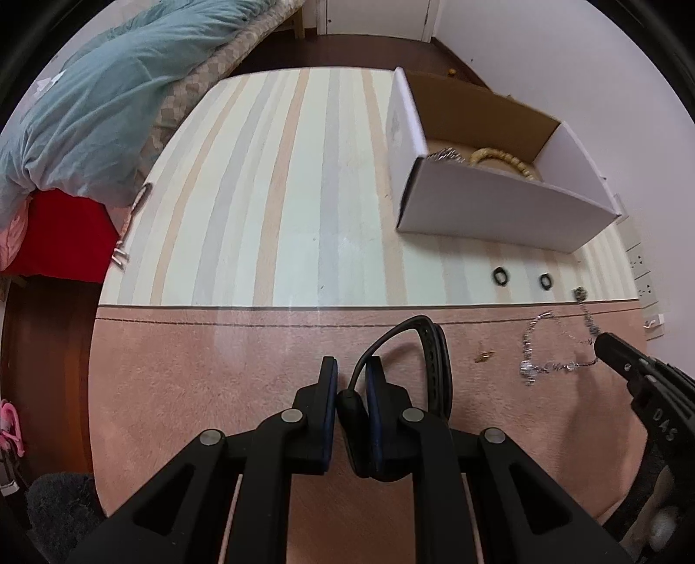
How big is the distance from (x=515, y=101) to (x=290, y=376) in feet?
0.952

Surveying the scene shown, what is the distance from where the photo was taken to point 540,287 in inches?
6.79

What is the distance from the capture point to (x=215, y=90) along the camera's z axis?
0.841 feet

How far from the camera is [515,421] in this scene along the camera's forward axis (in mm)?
139

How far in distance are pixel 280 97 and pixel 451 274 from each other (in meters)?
0.272

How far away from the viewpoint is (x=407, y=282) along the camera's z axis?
0.554 ft

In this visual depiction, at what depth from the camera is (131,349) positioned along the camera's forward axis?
143 mm

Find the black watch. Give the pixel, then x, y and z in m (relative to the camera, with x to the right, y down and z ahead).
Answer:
(428,347), at (0.037, 0.025, 0.121)

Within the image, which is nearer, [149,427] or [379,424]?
[379,424]

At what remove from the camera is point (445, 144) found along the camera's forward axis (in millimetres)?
216

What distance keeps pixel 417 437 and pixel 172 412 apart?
152mm

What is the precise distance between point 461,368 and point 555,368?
8.6 centimetres

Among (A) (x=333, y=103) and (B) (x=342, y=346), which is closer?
(B) (x=342, y=346)

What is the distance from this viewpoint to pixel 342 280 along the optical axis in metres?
0.167

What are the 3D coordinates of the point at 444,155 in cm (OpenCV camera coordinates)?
(8.5, -12.5, 20.5)

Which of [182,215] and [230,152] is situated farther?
[230,152]

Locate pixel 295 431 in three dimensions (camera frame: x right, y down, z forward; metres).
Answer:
(-0.016, 0.041, 0.071)

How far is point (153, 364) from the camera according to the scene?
141 millimetres
